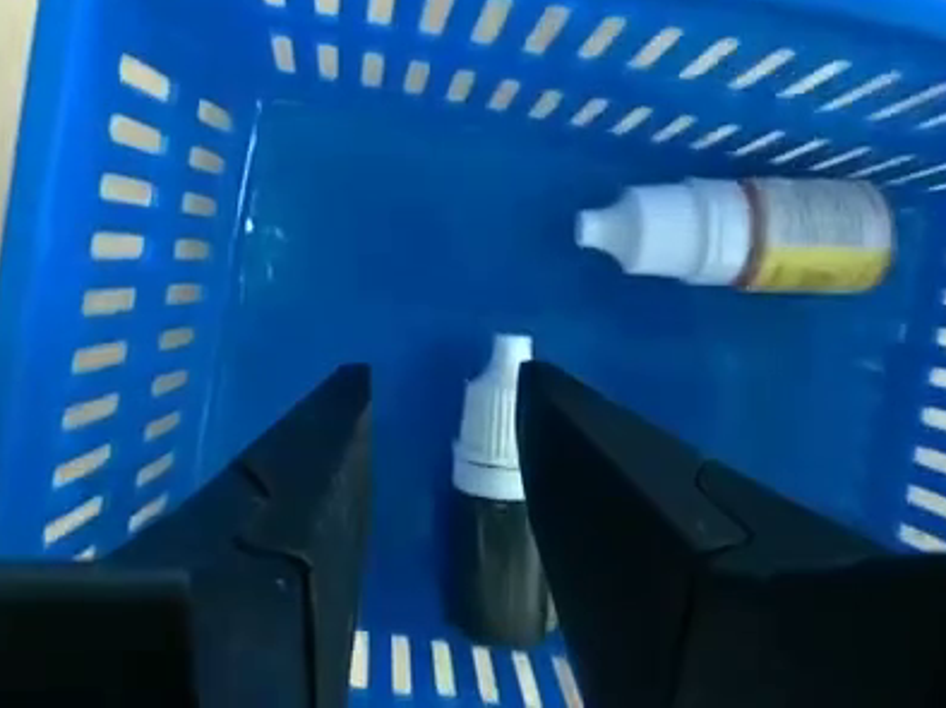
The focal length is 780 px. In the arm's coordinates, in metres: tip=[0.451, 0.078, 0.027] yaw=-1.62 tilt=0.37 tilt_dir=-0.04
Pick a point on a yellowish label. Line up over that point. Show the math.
Yellowish label: at (819, 260)
Where the gripper would land: (448, 381)
Error right in the image ≈ 0.058 m
Error up in the image ≈ 0.021 m
Image right, in the arm's axes = (cos(yaw), sin(yaw)) = (cos(-1.62), sin(-1.62)) = (-0.049, -0.999)
Image up, in the arm's axes = (-sin(yaw), cos(yaw)) = (0.999, -0.049)
Move = error right × image right + error up × image up = 0.058 × (-0.049, -0.999) + 0.021 × (0.999, -0.049) = (0.018, -0.059) m
Goal = tip + move = (0.451, 0.078) + (0.018, -0.059) = (0.469, 0.019) m
Length of the move = √(0.018² + (-0.059)²) = 0.062 m
Already lined up (within 0.02 m)? 0.062 ≥ 0.02, so no
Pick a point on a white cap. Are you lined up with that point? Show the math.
White cap: at (498, 481)
Where the gripper would land: (448, 381)
Error right in the image ≈ 0.008 m
Error up in the image ≈ -0.014 m
Image right, in the arm's axes = (cos(yaw), sin(yaw)) = (cos(-1.62), sin(-1.62)) = (-0.049, -0.999)
Image up, in the arm's axes = (-sin(yaw), cos(yaw)) = (0.999, -0.049)
Move = error right × image right + error up × image up = 0.008 × (-0.049, -0.999) + (-0.014) × (0.999, -0.049) = (-0.014, -0.007) m
Goal = tip + move = (0.451, 0.078) + (-0.014, -0.007) = (0.437, 0.071) m
Length of the move = √((-0.014)² + (-0.007)²) = 0.016 m
Lined up (within 0.02 m)? 0.016 < 0.02, so yes
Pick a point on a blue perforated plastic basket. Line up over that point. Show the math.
Blue perforated plastic basket: at (142, 205)
Where the gripper would land: (448, 381)
Error right in the image ≈ -0.042 m
Error up in the image ≈ 0.028 m
Image right, in the arm's axes = (cos(yaw), sin(yaw)) = (cos(-1.62), sin(-1.62)) = (-0.049, -0.999)
Image up, in the arm's axes = (-sin(yaw), cos(yaw)) = (0.999, -0.049)
Move = error right × image right + error up × image up = -0.042 × (-0.049, -0.999) + 0.028 × (0.999, -0.049) = (0.030, 0.041) m
Goal = tip + move = (0.451, 0.078) + (0.030, 0.041) = (0.481, 0.119) m
Length of the move = √(0.030² + 0.041²) = 0.051 m
Already lined up (within 0.02 m)? 0.051 ≥ 0.02, so no
